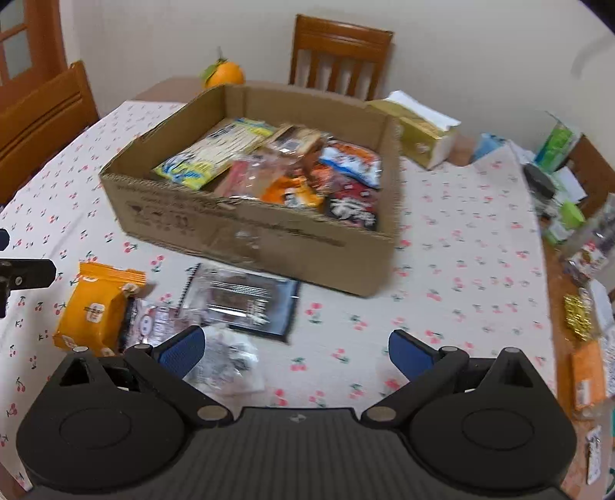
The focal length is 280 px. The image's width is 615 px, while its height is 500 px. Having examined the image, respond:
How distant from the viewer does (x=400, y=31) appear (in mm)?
790

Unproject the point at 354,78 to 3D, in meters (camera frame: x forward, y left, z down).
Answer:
(0.959, -0.229, -0.743)

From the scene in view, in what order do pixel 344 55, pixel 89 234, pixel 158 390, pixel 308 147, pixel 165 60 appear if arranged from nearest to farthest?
pixel 158 390, pixel 89 234, pixel 308 147, pixel 344 55, pixel 165 60

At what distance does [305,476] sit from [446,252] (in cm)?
30.4

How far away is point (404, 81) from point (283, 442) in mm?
1292

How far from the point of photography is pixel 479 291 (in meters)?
0.260

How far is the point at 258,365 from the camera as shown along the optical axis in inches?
7.88

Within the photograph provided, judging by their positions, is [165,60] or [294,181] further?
[165,60]

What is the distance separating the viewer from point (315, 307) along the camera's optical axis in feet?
0.769

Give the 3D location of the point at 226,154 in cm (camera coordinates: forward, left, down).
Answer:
(29.8, 7.9, -12.3)

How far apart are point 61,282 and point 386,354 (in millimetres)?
314

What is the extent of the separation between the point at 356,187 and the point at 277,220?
0.116m

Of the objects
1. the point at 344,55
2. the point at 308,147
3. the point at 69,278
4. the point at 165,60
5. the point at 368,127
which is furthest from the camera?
the point at 165,60

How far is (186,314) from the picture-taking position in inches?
8.32

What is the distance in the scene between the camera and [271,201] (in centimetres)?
24.1

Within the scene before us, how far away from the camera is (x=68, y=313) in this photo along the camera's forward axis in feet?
0.566

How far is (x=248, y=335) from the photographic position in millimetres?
213

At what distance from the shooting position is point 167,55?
106.7 centimetres

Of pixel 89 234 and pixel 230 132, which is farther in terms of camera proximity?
pixel 230 132

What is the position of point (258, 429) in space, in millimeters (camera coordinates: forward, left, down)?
(49, 8, 33)

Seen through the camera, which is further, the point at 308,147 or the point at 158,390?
the point at 308,147

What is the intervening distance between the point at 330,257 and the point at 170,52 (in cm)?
151.2

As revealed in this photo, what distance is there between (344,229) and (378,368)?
111mm
